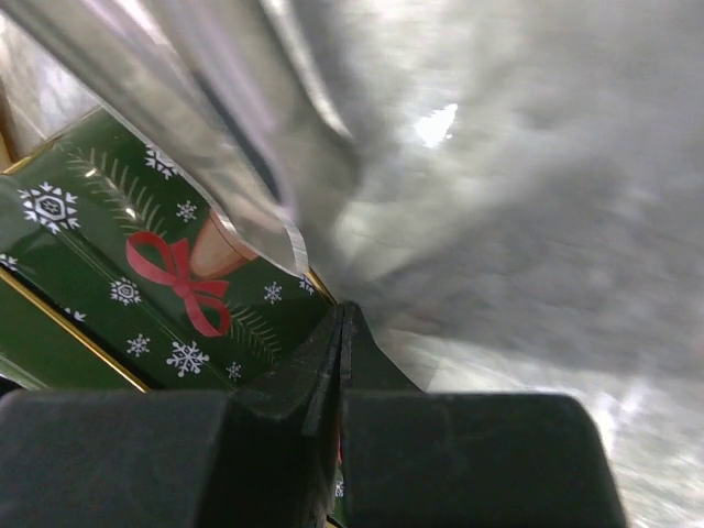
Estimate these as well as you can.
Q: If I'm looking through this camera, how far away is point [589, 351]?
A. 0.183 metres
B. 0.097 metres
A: B. 0.097 metres
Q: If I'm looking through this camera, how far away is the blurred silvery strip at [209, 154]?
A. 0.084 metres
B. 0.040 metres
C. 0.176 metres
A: A. 0.084 metres
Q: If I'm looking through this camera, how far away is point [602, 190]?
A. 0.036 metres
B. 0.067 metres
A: B. 0.067 metres
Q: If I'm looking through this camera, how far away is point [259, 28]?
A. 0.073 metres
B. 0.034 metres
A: A. 0.073 metres
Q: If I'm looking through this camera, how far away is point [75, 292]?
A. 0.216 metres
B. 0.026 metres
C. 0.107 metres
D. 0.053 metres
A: C. 0.107 metres
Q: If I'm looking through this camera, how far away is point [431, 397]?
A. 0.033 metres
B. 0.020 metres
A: A. 0.033 metres
